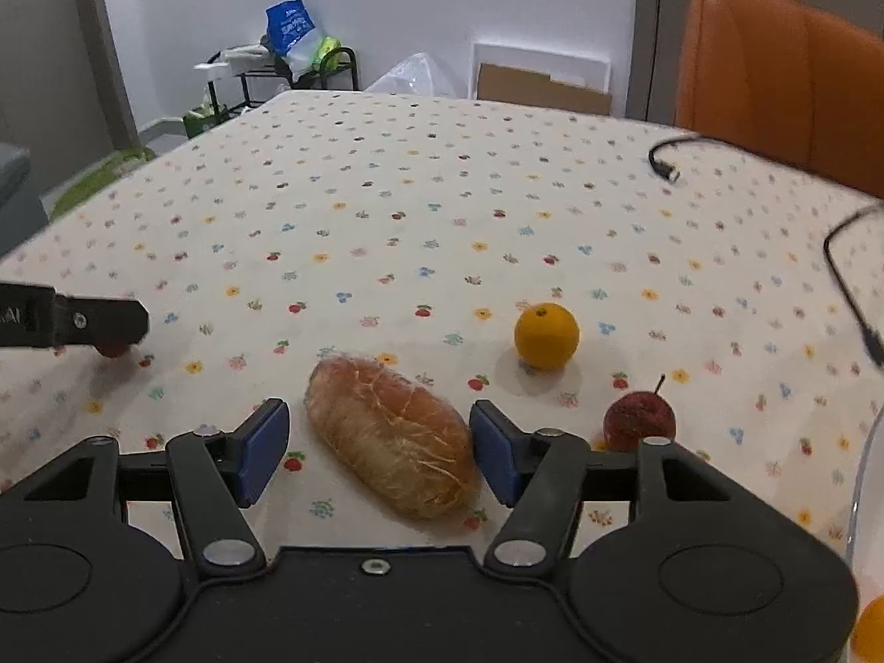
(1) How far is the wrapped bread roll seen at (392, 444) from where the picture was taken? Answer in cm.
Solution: About 15 cm from the camera.
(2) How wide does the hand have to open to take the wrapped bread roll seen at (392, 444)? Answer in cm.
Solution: It's about 4 cm across.
